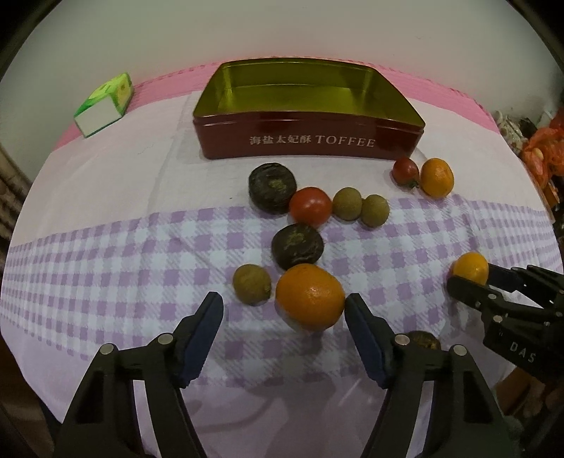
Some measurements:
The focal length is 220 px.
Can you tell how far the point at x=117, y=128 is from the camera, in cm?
Roughly 24.7 cm from the viewpoint.
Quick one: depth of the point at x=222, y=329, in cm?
It's roughly 13.2 cm from the lens.
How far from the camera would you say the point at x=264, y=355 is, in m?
About 0.126 m from the camera.
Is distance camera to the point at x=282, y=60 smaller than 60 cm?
yes
